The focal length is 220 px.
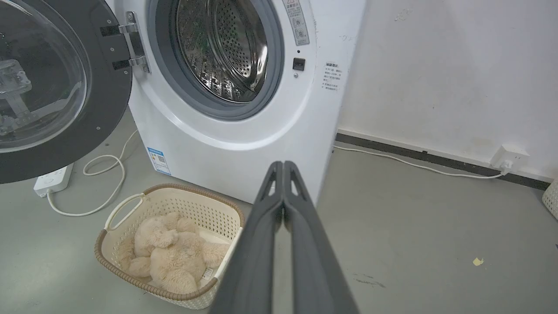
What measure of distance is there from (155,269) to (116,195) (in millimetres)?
413

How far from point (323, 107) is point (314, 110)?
0.70 inches

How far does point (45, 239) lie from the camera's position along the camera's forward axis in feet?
1.976

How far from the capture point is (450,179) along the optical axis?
893 millimetres

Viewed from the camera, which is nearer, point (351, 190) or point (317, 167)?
point (317, 167)

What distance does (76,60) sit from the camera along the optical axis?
0.383 m

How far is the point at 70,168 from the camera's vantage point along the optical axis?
82.1 centimetres

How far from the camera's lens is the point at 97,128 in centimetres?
51.8

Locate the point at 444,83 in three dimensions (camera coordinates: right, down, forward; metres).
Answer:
(0.612, -0.265, 0.781)

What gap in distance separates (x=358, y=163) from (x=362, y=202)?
22.5 centimetres

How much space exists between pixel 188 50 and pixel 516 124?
3.862 ft

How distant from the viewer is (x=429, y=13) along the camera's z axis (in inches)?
26.96

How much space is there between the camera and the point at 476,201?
2.620 ft

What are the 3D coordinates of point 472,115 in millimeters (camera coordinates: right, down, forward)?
(745, -151, 806)

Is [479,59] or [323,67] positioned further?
[479,59]

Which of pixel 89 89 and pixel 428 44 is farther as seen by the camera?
pixel 428 44

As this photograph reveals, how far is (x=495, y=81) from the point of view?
0.721 meters

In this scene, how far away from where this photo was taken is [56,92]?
381 mm

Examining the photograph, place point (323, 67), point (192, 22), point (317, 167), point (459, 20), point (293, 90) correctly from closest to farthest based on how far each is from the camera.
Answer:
point (323, 67)
point (293, 90)
point (317, 167)
point (192, 22)
point (459, 20)

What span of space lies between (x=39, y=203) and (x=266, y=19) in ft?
3.147

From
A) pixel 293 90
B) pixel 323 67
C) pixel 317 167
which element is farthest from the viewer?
pixel 317 167

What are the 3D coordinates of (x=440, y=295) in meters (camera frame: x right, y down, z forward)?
(0.421, 0.369, 0.541)

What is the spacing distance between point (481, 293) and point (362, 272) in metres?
0.317
